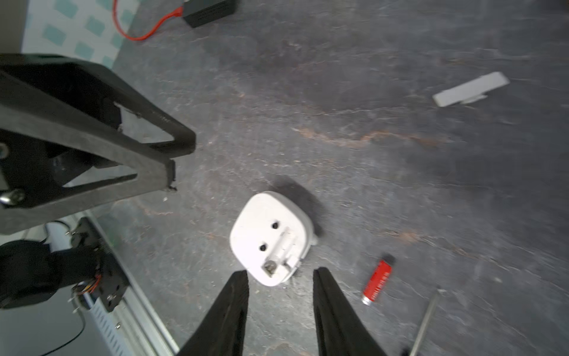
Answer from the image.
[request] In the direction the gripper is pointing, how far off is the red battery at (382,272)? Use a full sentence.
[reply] For the fingertips to be even with the red battery at (382,272), the arm must advance 0.086 metres.
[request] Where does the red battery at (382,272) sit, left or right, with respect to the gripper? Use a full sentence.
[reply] Compared with the jaws, the red battery at (382,272) is off to the right.
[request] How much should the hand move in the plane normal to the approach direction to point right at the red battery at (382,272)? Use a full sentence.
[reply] The gripper should go 0.109 metres to the right and 0.099 metres down.
